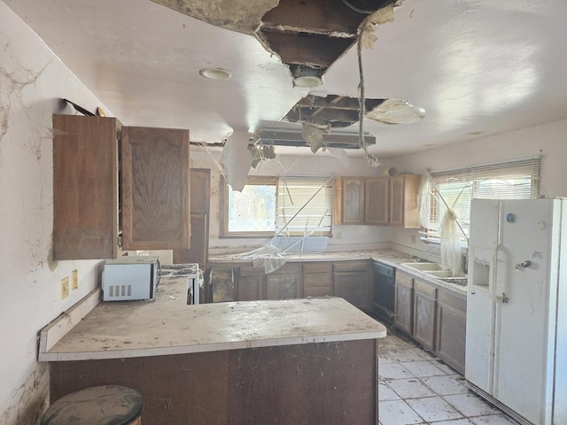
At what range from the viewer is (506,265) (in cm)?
259

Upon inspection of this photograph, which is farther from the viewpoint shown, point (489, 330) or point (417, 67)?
point (489, 330)

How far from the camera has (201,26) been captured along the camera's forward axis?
1.28m

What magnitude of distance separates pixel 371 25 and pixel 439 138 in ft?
8.85

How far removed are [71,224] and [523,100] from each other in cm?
275

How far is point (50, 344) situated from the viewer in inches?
61.8

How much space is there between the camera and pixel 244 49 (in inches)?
57.8

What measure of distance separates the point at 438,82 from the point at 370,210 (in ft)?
10.3

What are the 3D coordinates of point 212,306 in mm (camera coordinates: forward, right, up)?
(2242, -465, -615)

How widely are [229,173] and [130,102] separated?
1.18 meters

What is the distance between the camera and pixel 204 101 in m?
2.30

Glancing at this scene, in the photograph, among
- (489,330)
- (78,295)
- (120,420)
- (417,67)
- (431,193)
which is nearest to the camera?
(120,420)

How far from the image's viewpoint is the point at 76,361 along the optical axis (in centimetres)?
163

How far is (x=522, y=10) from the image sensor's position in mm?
1182

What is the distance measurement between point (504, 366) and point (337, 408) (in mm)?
1507

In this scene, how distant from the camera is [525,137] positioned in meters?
3.07

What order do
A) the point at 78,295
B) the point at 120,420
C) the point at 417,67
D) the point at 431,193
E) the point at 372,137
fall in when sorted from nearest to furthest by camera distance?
1. the point at 120,420
2. the point at 417,67
3. the point at 78,295
4. the point at 372,137
5. the point at 431,193

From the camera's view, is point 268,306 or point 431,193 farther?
point 431,193

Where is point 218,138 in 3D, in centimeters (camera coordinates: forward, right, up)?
(372, -70, 80)

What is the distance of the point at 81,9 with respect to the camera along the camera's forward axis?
3.86ft

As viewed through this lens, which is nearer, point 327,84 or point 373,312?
point 327,84

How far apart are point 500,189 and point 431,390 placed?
1995 mm

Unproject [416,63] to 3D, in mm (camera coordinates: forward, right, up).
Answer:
(1631, 632, 708)
